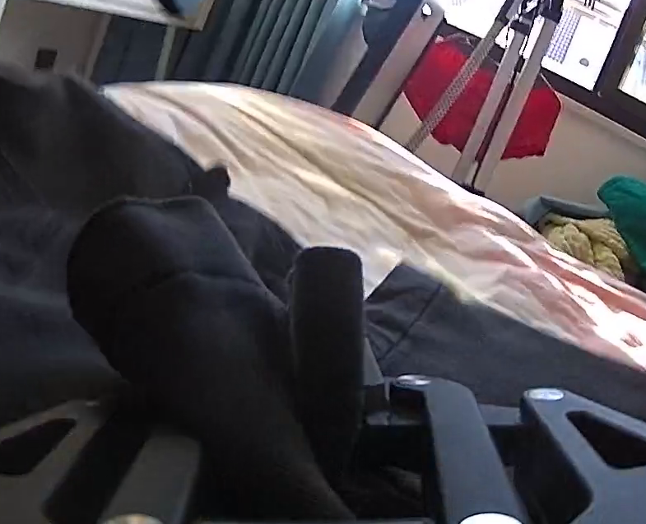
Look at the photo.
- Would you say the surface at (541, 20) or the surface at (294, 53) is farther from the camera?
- the surface at (294, 53)
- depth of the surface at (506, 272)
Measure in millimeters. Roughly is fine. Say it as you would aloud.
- five hundred thirty-seven millimetres
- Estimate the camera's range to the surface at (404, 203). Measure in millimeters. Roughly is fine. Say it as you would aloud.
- five hundred eighty-four millimetres
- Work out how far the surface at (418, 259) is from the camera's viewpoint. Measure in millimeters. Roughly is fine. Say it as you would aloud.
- four hundred ninety-six millimetres
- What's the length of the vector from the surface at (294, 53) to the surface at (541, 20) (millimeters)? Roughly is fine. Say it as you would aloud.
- eight hundred seventy-five millimetres
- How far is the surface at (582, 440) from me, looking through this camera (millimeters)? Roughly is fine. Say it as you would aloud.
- seventy-four millimetres
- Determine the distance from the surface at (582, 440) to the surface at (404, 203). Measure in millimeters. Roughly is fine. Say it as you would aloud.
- five hundred eighteen millimetres
